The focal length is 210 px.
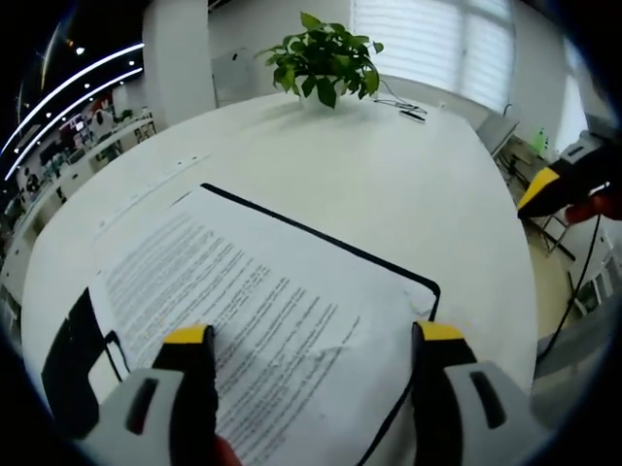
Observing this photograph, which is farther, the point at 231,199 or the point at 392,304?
the point at 231,199

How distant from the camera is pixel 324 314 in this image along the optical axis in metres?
0.128

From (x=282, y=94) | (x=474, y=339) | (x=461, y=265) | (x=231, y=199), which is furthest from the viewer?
(x=282, y=94)

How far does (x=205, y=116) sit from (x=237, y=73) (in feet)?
7.855

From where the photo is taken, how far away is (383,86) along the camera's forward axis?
5.386 feet

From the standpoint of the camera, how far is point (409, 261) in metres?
0.170

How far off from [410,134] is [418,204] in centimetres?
34.0

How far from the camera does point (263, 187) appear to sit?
9.97 inches

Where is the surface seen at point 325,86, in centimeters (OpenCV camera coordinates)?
(3.3, -41.7, 47.6)

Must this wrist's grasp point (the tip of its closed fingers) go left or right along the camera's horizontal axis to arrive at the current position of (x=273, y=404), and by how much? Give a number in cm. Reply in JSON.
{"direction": "left", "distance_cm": 2.6}

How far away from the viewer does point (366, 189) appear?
25.0 cm

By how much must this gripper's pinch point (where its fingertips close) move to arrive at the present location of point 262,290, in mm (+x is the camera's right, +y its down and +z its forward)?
(-40, -17, 26)

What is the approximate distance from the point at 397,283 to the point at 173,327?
17.4cm

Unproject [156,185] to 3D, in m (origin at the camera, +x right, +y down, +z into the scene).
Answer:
(-0.279, -0.084, 0.280)

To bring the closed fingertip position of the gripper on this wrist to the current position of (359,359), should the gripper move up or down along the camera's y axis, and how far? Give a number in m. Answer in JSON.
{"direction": "down", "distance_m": 0.018}

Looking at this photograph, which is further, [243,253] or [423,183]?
[423,183]

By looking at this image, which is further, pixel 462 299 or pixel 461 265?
pixel 461 265

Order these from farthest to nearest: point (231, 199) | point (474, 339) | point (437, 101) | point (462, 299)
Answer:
point (437, 101) > point (231, 199) > point (462, 299) > point (474, 339)

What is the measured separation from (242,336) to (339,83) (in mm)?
669

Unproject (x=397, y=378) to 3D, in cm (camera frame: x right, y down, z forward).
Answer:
(5.1, 8.8, 9.3)

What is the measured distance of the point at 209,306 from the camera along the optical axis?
0.130 metres

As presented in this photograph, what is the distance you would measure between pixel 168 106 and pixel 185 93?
274 millimetres

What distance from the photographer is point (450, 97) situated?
4.416 feet

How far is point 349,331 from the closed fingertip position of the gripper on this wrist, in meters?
0.020

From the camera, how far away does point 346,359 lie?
0.347 ft

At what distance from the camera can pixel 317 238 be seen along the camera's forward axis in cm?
17.6

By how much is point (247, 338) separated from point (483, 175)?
49.7 centimetres
